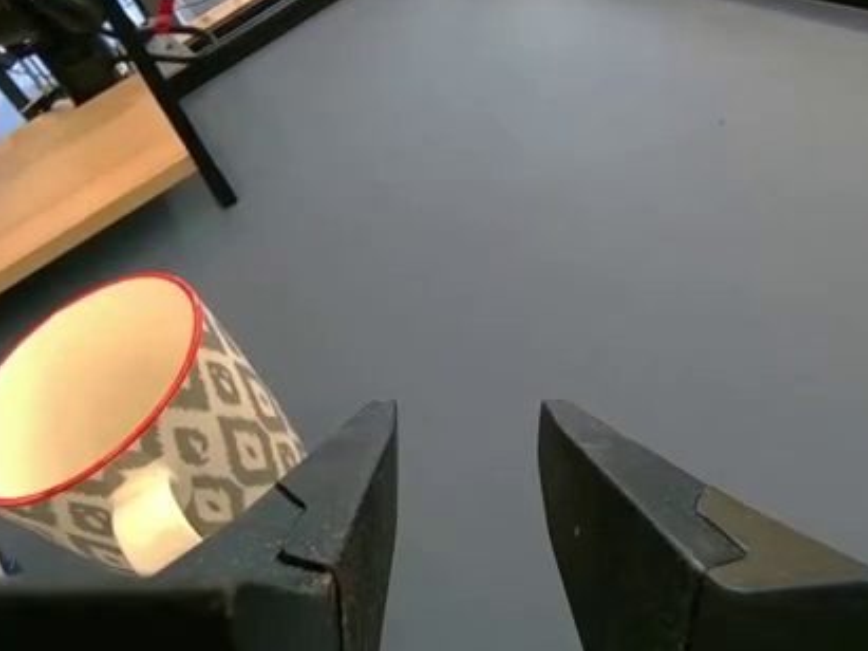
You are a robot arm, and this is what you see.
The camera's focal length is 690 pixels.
The correct sideways move for the gripper to line up with the handle at (157, 535) is to the left.
The vertical direction in the image that takes the gripper toward the handle at (157, 535) is down.
